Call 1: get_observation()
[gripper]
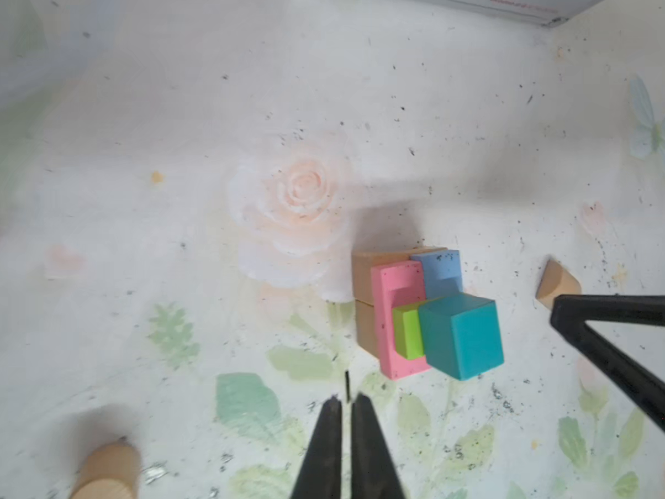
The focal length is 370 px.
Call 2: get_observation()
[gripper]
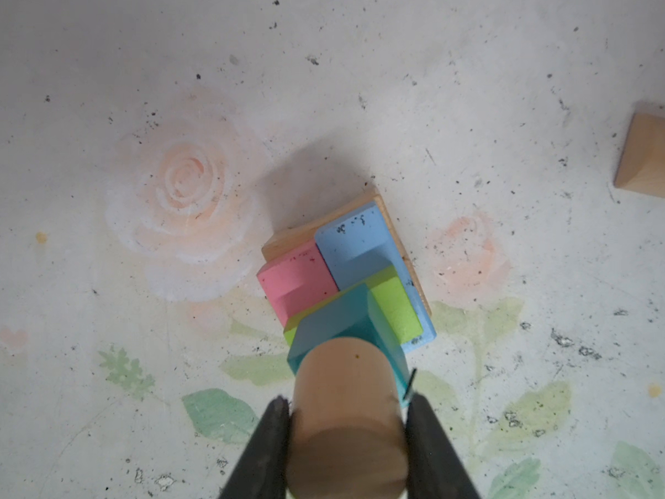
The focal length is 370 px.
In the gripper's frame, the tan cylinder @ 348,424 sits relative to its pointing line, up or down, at 1.3 centimeters up.
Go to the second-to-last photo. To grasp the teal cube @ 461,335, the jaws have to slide right.
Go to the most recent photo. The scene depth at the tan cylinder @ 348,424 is 8.0 centimeters.
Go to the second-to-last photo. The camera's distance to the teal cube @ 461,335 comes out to 18.0 centimeters.
